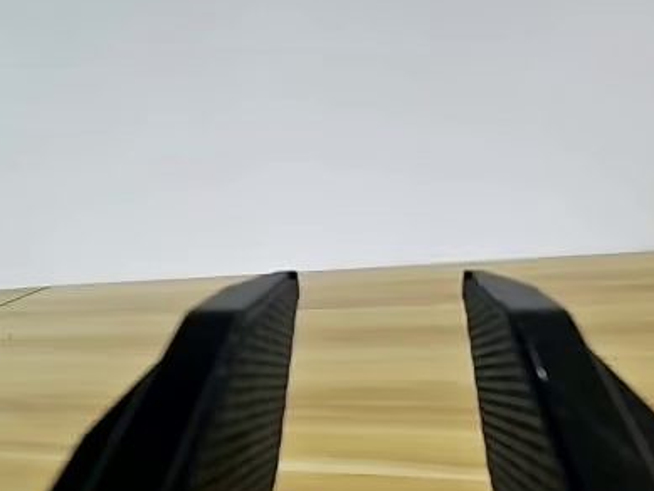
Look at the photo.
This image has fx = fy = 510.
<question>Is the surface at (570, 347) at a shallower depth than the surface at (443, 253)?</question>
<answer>yes</answer>
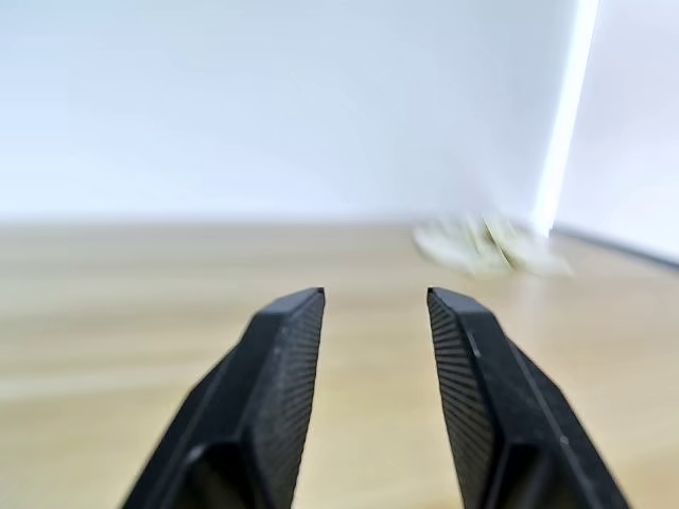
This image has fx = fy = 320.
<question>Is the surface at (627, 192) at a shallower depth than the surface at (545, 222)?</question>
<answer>yes</answer>
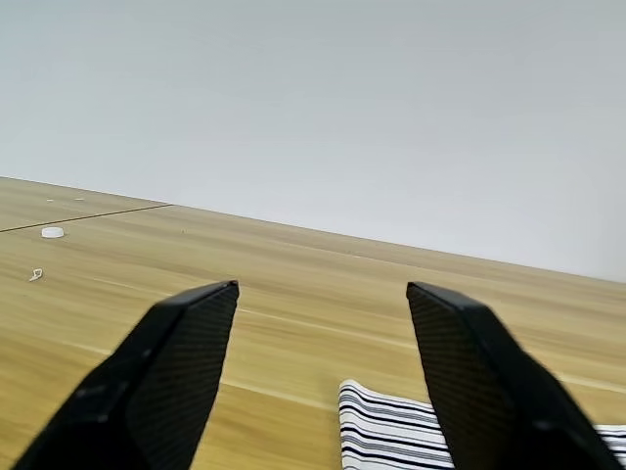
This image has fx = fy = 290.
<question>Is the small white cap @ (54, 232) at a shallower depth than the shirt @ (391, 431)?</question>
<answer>no</answer>
